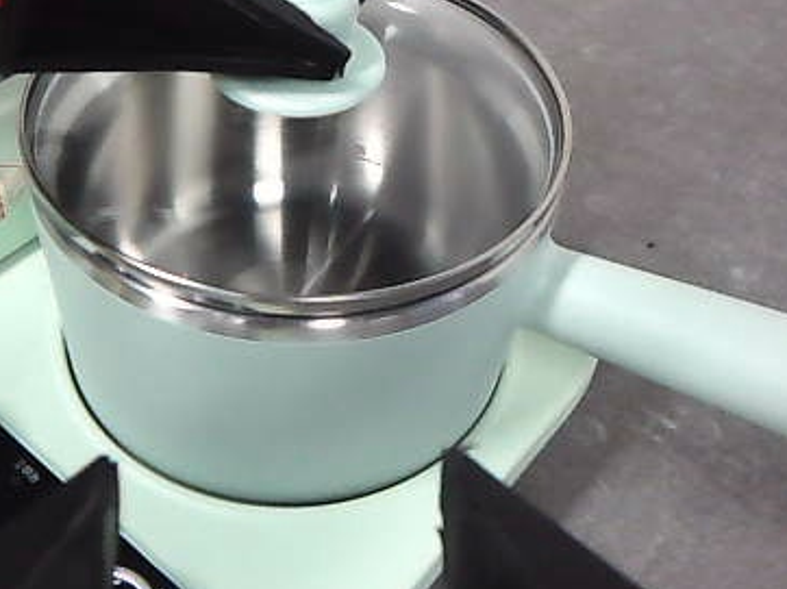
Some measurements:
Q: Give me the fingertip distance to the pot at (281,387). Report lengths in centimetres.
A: about 12.7 cm
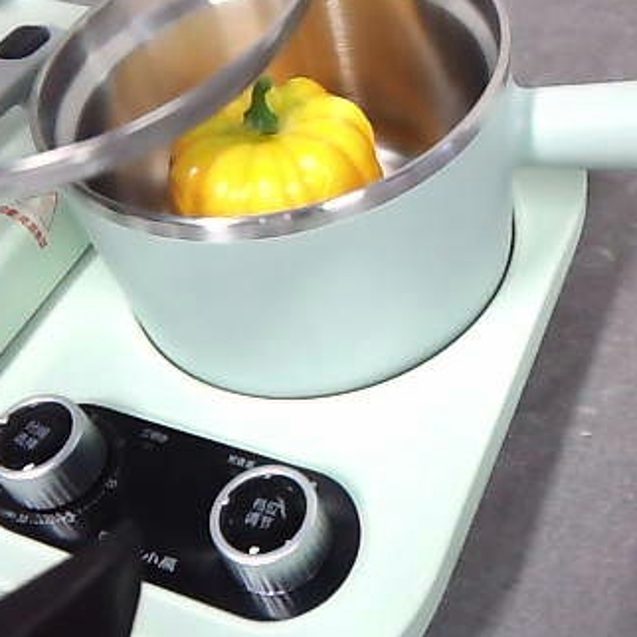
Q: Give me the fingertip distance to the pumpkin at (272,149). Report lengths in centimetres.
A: about 21.4 cm
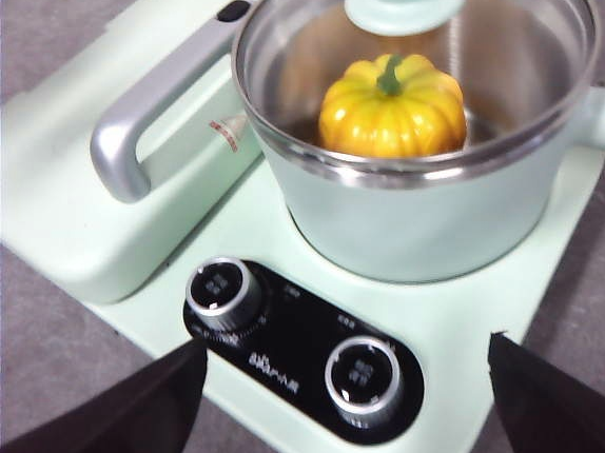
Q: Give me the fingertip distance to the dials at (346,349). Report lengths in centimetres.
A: about 8.7 cm
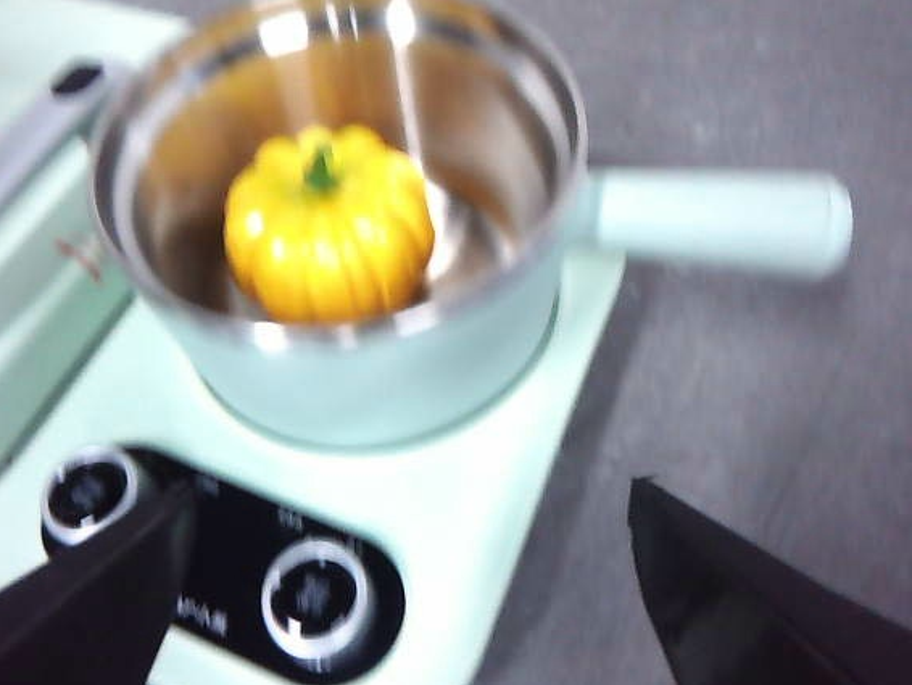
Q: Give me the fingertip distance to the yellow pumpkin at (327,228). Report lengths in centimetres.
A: about 14.4 cm
